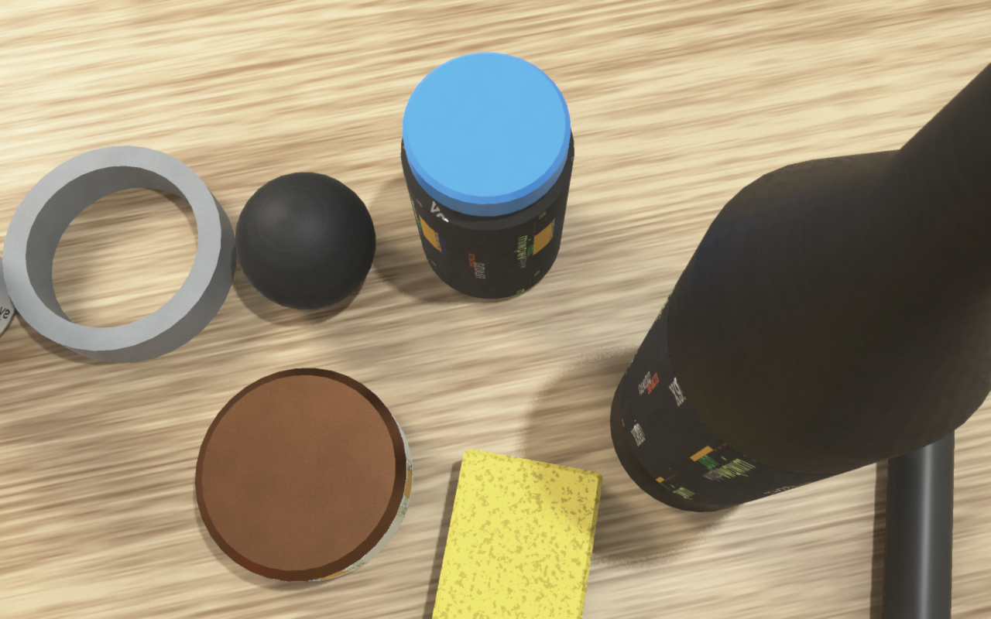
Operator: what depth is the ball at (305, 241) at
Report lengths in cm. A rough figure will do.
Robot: Estimated at 36 centimetres.
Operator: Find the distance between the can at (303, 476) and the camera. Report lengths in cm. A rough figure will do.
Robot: The can at (303, 476) sits about 36 centimetres away.
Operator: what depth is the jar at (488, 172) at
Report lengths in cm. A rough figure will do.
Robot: 31 centimetres or so.
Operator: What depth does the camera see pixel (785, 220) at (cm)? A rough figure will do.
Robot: It's 19 centimetres away.
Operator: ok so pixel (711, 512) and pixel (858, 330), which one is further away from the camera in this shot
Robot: Pixel (711, 512), it's more distant.
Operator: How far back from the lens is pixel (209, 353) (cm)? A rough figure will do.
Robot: It's 41 centimetres away.
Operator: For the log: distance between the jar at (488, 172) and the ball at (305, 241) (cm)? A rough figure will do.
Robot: Roughly 9 centimetres in a straight line.
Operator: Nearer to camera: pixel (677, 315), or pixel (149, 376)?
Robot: Pixel (677, 315) is closest.
